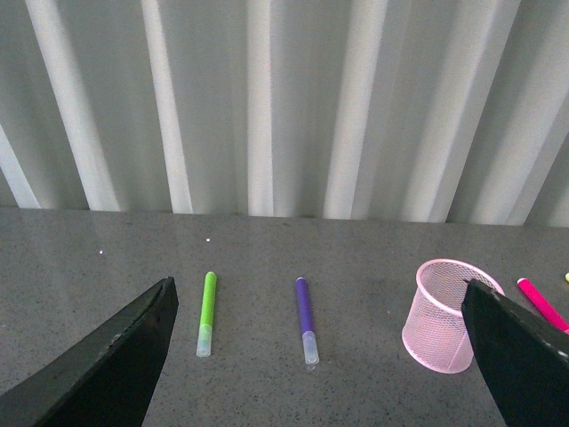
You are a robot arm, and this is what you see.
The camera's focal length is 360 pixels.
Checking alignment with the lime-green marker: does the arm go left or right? Left
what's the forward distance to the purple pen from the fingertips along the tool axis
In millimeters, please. About 231 millimetres
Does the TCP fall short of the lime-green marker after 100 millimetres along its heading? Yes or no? Yes
